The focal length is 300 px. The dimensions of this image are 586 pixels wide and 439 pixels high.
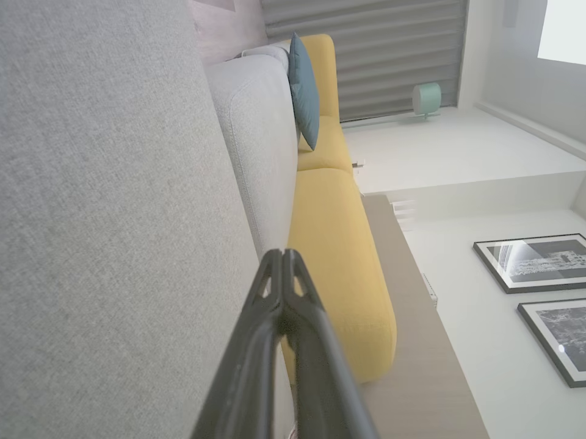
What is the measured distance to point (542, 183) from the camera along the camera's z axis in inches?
77.28

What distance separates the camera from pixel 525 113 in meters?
2.79

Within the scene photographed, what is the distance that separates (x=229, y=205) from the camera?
0.39 meters

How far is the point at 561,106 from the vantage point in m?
2.35

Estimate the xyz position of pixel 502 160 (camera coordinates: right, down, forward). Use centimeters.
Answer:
(152.2, -43.3, 220.7)

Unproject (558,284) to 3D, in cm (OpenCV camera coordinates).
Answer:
(133.8, 32.7, 149.0)

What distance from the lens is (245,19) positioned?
2.31 meters

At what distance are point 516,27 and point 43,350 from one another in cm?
388.8

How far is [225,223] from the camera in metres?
0.35

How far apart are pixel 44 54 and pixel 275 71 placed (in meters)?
1.16

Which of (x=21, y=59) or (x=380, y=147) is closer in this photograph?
(x=21, y=59)

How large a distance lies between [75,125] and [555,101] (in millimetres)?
3281

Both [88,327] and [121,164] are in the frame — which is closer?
[88,327]

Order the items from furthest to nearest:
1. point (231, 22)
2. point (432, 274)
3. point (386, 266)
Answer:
point (231, 22) > point (432, 274) > point (386, 266)

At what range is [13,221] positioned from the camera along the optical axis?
120 mm

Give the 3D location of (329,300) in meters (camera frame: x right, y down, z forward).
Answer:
(0.105, 0.235, 0.860)

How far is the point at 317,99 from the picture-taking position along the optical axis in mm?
1894

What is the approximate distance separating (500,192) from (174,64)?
2275 millimetres

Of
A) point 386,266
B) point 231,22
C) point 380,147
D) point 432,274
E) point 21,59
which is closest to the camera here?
point 21,59

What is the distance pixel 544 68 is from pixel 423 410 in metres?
2.97

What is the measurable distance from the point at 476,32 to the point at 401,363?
3.58 m

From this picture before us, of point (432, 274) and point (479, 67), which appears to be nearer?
point (432, 274)

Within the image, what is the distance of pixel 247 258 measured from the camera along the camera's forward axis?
44.0 centimetres
